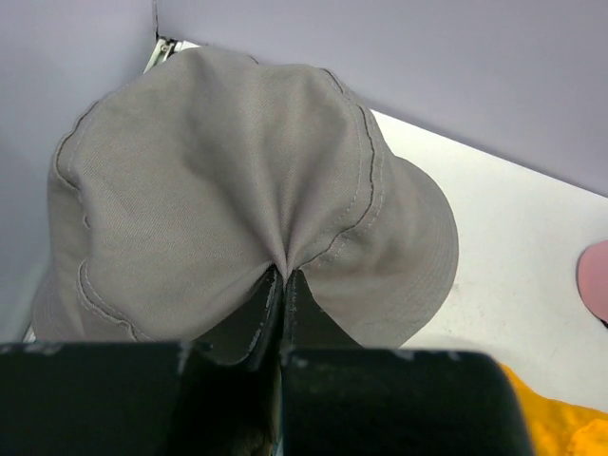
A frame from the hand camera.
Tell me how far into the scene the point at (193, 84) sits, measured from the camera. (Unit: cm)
15.7 centimetres
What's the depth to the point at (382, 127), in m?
0.608 metres
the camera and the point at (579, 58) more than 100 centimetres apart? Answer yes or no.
No
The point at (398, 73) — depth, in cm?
54.8 centimetres
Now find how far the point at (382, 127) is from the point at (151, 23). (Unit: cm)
38.1 centimetres
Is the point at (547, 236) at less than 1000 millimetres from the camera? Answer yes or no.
Yes
